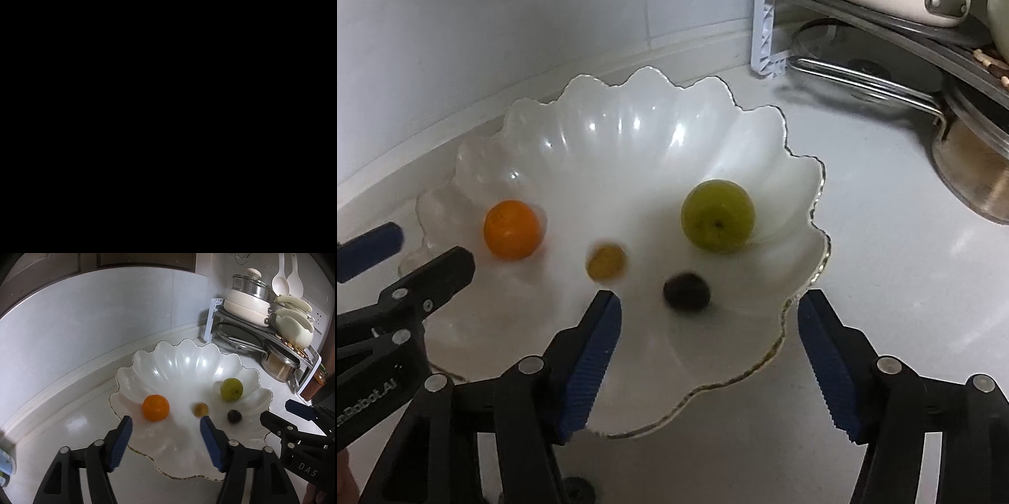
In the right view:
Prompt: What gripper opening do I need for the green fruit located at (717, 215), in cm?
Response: 4.7 centimetres

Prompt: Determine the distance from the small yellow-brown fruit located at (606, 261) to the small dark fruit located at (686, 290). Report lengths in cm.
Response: 7.0 centimetres

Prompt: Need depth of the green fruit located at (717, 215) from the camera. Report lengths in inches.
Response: 8.4 inches

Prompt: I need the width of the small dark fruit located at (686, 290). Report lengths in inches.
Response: 1.1 inches

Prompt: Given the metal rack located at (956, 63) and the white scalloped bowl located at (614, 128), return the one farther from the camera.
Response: the white scalloped bowl

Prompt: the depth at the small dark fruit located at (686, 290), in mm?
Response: 199 millimetres

